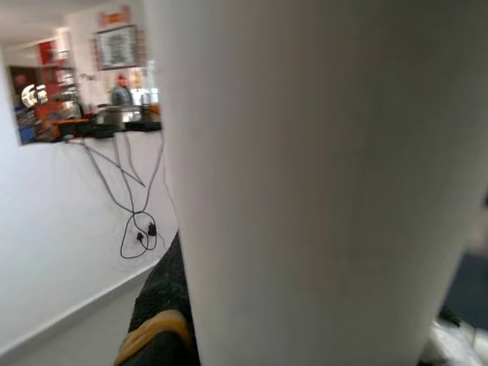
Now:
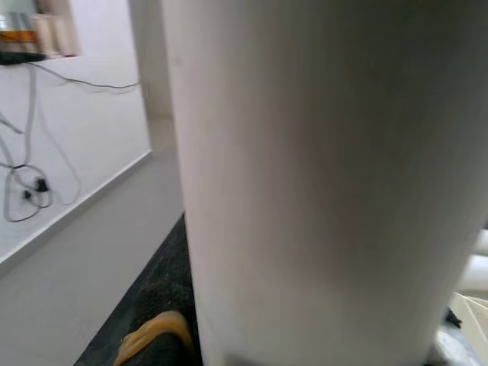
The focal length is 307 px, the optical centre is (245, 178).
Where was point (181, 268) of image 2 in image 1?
on the gripper
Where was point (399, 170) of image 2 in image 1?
out of view
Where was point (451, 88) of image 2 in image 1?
out of view
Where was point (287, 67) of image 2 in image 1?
out of view
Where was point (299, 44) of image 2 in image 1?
out of view
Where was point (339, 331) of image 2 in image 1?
out of view
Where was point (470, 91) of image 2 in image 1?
out of view
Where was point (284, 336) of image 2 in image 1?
out of view
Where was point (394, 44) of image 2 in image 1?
out of view
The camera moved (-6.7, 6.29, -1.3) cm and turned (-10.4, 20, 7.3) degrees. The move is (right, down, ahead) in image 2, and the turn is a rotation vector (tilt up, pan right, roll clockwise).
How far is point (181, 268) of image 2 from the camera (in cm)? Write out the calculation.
Same point in image 1: it moves with the camera, so can't triangulate
Estimated depth ~ 7.4 cm
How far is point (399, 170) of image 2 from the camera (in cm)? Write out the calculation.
Same point in image 1: out of view, so can't triangulate
Estimated depth ~ 4.9 cm
